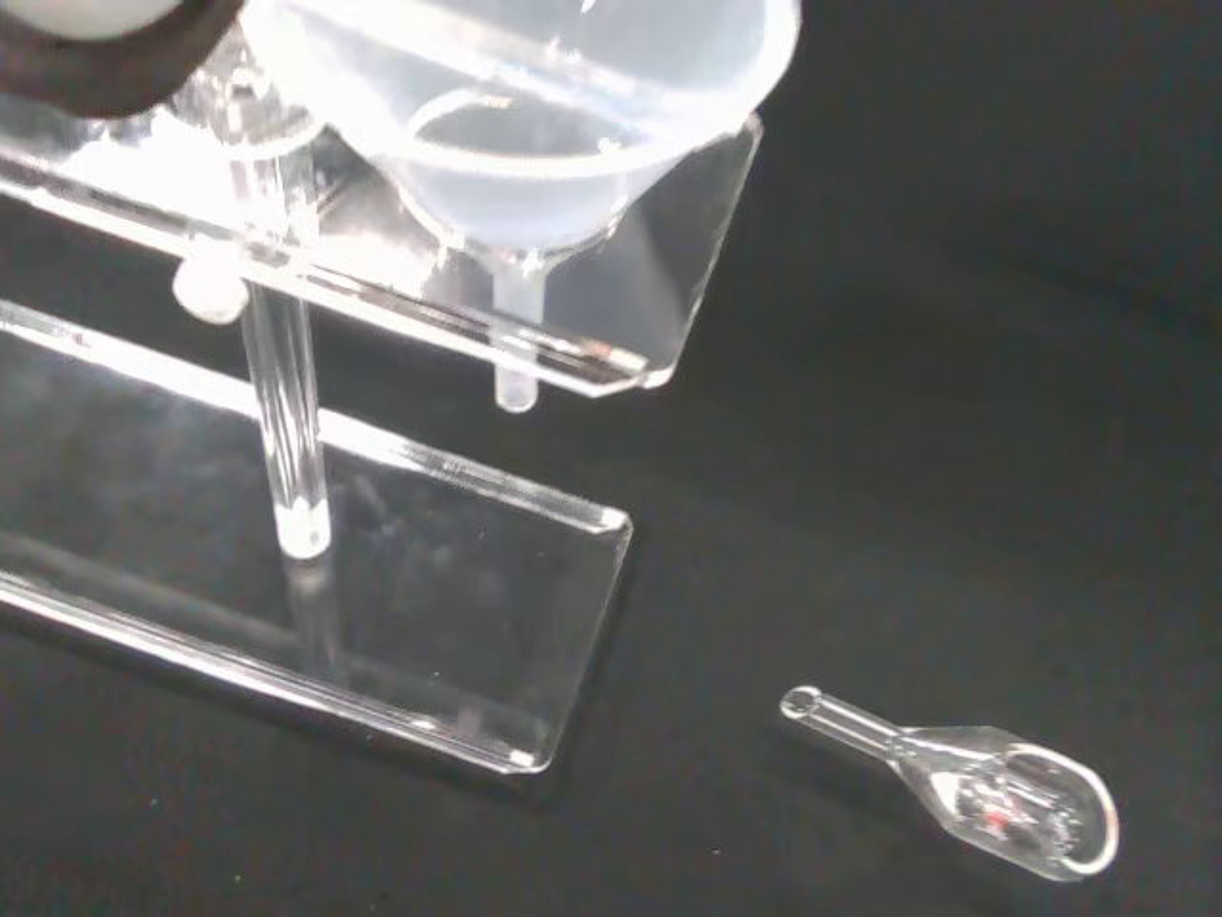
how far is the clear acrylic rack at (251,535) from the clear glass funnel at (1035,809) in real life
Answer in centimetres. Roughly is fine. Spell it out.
twenty-six centimetres
